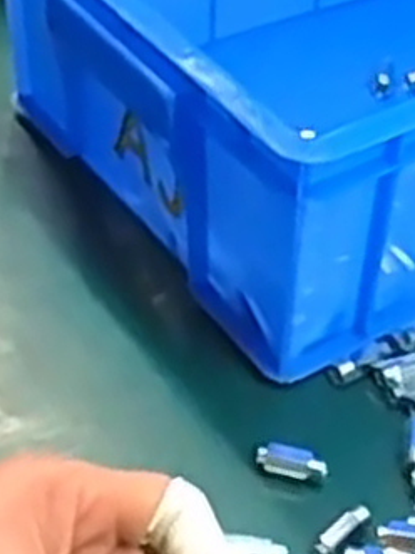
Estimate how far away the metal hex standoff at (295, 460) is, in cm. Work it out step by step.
Edges: (254, 456), (327, 470)
True size ≈ 3.0 cm
Size in the image = √((327 - 254)² + (470 - 456)²) = 74 px
Focal length ≈ 1220 px
Distance = focal length · true size / size in the image = 1220 · 3.0 / 74 = 49.5 cm
